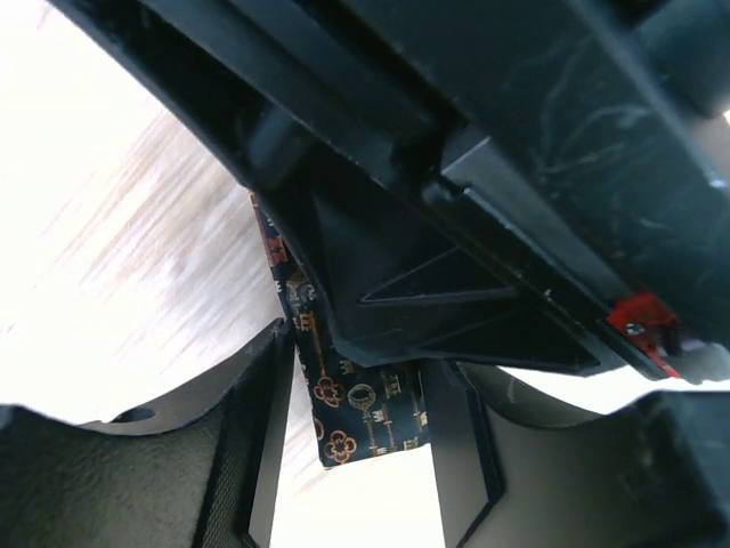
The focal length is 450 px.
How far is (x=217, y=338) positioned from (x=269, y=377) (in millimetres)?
52

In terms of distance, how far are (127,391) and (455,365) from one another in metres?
0.122

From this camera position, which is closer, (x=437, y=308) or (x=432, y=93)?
(x=432, y=93)

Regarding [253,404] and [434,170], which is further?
[253,404]

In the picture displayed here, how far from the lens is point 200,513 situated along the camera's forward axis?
65mm

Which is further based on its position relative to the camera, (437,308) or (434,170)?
(437,308)

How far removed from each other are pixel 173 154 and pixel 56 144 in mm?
36

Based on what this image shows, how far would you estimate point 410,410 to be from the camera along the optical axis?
14.0 centimetres

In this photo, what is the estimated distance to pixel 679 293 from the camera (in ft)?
0.142

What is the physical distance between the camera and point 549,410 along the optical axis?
0.074m

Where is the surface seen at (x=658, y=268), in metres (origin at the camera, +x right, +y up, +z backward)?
(0.027, 0.001, -0.042)

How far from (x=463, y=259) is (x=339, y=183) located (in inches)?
0.97

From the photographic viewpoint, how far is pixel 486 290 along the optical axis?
0.232 ft

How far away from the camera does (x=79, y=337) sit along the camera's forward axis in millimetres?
153

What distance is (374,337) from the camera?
0.360ft

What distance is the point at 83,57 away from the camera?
130mm

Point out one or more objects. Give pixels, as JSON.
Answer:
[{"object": "tie", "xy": [371, 417]}]

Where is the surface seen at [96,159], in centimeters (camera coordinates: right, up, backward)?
(-8.4, 3.6, -13.8)
